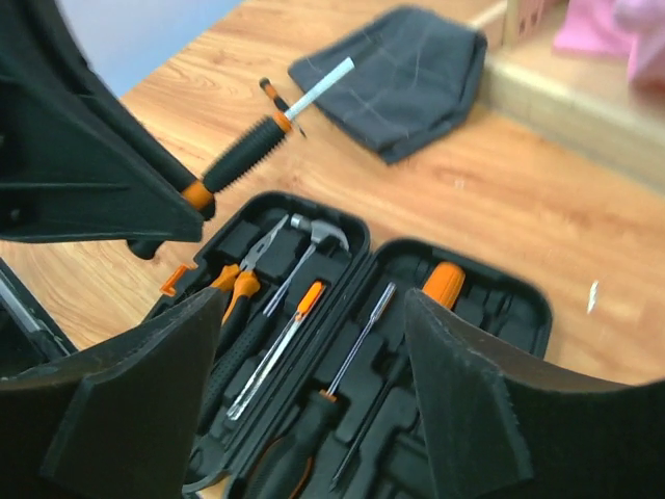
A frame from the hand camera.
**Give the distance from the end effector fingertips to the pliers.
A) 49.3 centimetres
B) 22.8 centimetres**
B

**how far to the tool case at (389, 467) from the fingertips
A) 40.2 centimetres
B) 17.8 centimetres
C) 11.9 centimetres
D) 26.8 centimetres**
B

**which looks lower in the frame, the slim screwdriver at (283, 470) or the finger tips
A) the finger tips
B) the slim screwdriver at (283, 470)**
B

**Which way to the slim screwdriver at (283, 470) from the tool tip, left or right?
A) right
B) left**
B

